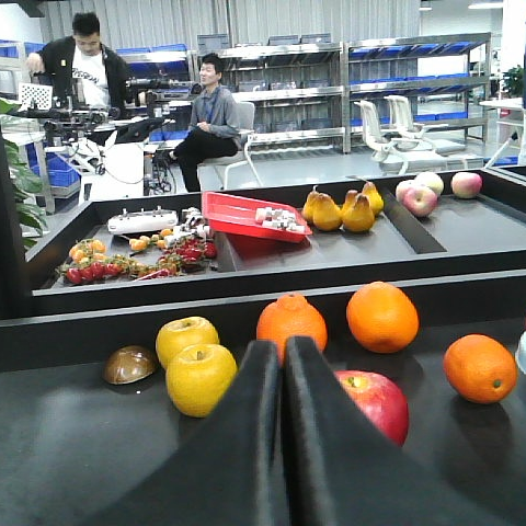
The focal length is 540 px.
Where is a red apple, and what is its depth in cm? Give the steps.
Location: (420, 199)
Endpoints: (408, 187), (431, 211)
Apparent size = √((431 - 408)² + (211 - 187)²) = 33 px
Actual size ≈ 8.3 cm
Depth = focal length × actual size / apparent size = 540 × 8.3 / 33 = 135.8 cm
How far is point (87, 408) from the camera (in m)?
0.658
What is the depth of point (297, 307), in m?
0.706
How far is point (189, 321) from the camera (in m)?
0.720
